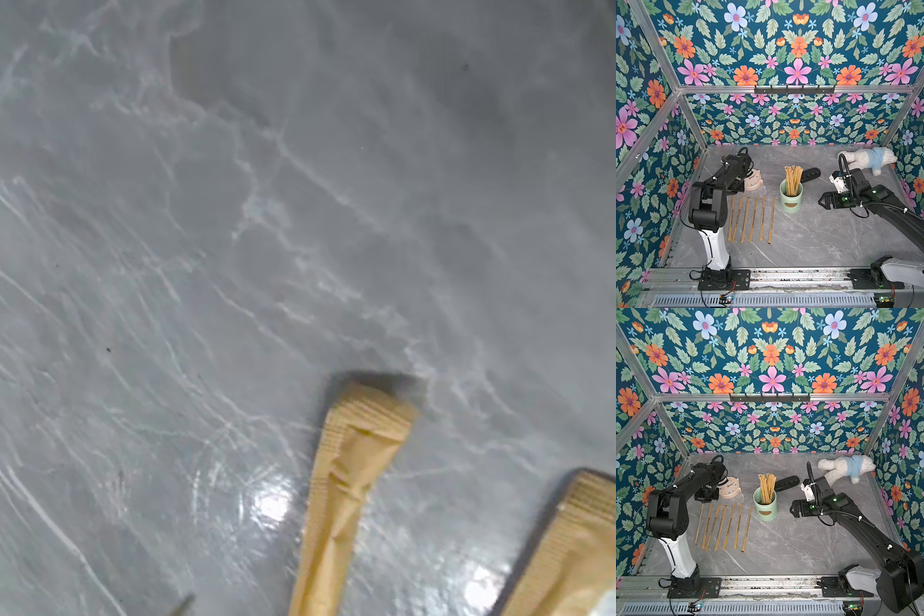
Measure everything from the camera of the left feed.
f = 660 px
Query: Assess if the point at (170, 609) is at a larger distance from the camera than the point at (268, 370). (yes/no)
Result: Yes
Query: 30 cm: is the point at (232, 595) farther than that from the camera? (yes/no)
Result: No
Query: Who's farther from the camera here, the point at (458, 288) or the point at (60, 297)? Answer in a sentence.
Result: The point at (60, 297) sits farther back.
Query: What distance is the point at (57, 348) from the camera at? Answer in a sentence.
Result: Its depth is about 15.9 cm.
